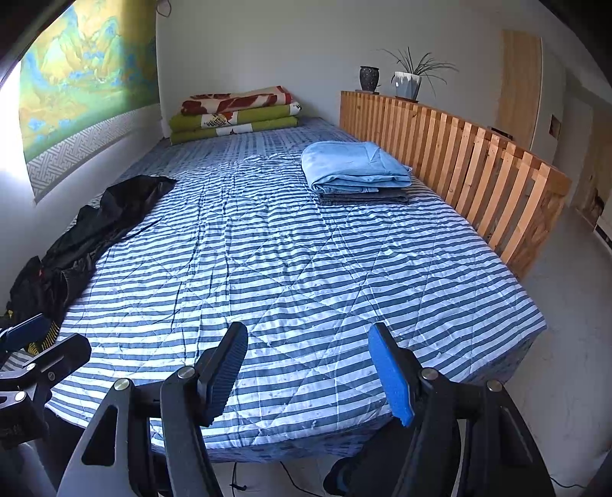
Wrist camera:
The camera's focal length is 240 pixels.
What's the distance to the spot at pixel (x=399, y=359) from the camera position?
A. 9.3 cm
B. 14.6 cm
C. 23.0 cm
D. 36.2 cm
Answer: A
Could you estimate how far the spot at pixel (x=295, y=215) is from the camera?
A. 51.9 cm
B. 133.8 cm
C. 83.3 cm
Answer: A
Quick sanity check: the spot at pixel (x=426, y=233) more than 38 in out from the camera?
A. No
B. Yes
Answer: A
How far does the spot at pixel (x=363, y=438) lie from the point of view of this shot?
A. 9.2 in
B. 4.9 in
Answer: A
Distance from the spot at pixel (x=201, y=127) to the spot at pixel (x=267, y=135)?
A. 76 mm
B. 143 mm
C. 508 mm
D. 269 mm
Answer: C
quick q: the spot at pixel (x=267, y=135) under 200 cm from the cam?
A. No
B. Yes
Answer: B
